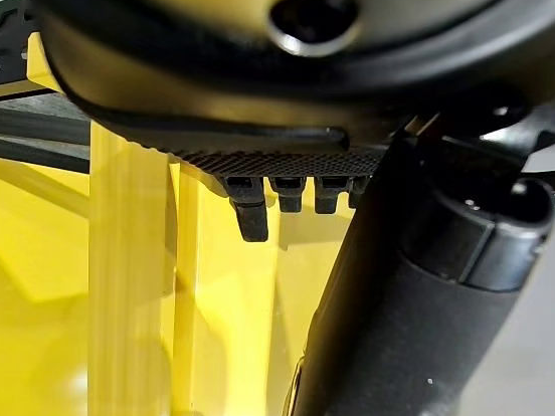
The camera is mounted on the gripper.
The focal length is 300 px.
| distant one of pixel 188,354, pixel 255,156 | pixel 188,354 |
| distant one of pixel 116,258, pixel 234,310 | pixel 234,310 |
| distant one of pixel 415,316, pixel 106,234 | pixel 106,234 |
| Euclidean pixel 166,156–pixel 106,234 | 1.9 in |
| camera-to-pixel 166,156 distance | 5.8 in |
| direct distance pixel 188,354–pixel 234,310 | 1.6 in |
| direct distance pixel 255,156–pixel 116,258 | 4.0 in |
